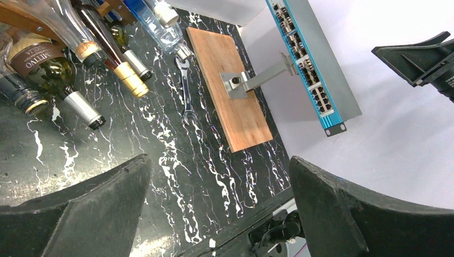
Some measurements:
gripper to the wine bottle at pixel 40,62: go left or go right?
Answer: left
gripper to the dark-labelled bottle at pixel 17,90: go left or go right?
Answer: left
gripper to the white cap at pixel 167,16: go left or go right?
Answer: left
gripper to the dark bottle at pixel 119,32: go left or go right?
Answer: left
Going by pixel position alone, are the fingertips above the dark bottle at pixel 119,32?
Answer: No.
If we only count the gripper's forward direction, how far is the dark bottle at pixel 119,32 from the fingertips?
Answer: Still 37.5 centimeters.
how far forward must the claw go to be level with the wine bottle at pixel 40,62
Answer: 21.9 centimeters from the fingertips.
